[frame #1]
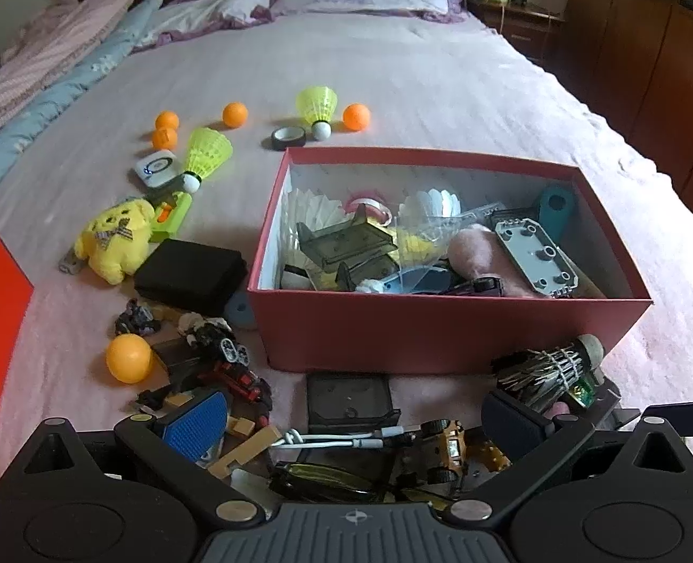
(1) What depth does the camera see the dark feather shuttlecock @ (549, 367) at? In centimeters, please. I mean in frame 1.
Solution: 22.9 cm.
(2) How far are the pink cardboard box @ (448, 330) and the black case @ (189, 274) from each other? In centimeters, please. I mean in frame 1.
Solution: 22.0 cm.
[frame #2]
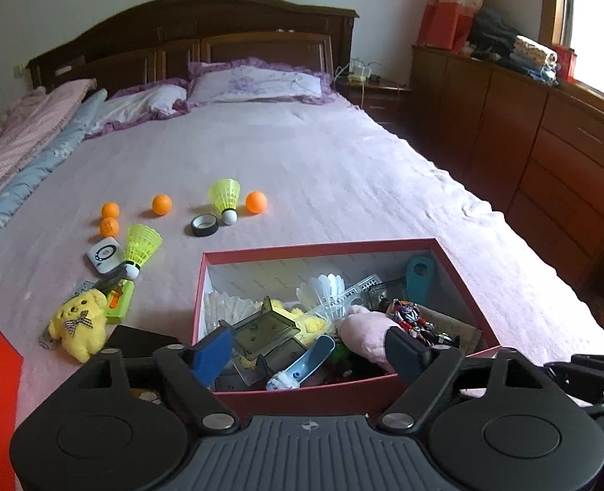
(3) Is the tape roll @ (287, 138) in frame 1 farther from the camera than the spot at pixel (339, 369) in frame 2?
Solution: Yes.
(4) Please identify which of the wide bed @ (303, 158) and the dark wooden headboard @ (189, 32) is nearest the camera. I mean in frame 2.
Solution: The wide bed.
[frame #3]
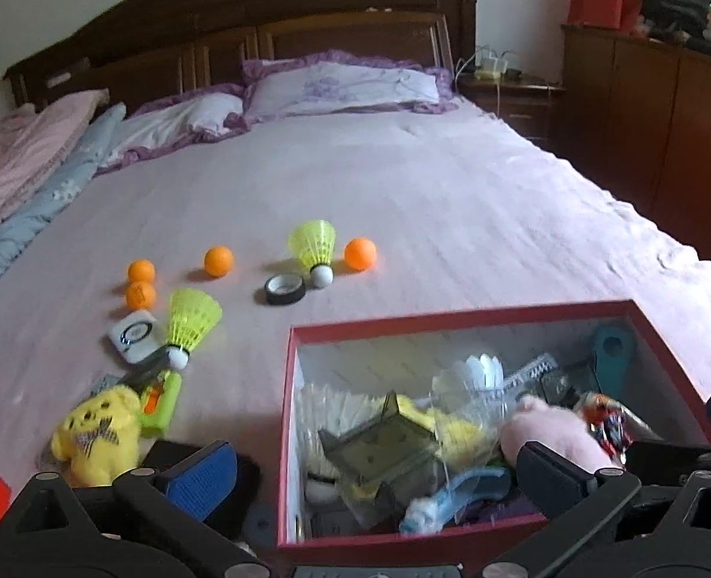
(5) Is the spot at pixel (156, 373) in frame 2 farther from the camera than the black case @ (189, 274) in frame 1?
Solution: No.
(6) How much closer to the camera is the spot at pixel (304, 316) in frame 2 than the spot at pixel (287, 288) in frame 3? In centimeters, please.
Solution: 20.5 cm.
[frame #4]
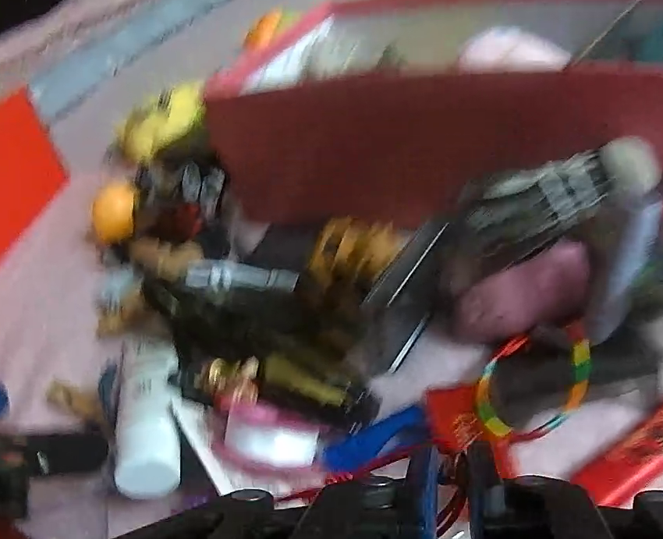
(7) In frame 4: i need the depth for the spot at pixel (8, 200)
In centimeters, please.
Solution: 49.4 cm.
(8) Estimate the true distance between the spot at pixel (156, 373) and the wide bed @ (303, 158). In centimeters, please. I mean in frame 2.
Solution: 74.4 cm.
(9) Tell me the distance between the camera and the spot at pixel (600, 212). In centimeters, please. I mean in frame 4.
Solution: 21.2 cm.
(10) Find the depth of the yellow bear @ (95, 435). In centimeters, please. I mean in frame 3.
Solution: 29.9 cm.
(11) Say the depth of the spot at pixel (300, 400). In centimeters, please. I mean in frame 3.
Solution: 28.4 cm.
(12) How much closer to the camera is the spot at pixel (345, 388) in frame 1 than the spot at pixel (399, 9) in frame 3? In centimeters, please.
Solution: 128.3 cm.
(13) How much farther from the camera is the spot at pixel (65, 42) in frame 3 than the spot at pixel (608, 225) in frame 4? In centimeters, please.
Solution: 116.0 cm.
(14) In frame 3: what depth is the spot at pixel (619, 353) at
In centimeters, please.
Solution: 30.4 cm.
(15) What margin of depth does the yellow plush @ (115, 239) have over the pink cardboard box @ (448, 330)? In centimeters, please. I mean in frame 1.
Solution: 9.7 cm.
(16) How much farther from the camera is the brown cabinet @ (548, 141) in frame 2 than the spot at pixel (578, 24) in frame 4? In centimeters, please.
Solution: 59.7 cm.
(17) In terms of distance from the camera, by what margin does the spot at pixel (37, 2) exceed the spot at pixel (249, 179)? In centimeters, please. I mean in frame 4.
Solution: 186.7 cm.
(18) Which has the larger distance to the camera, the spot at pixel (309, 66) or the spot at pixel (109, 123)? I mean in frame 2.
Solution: The spot at pixel (309, 66).
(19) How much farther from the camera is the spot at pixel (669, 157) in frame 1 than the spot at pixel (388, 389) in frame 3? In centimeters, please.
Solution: 72.6 cm.
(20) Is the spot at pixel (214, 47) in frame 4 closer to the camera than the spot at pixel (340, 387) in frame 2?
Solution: No.
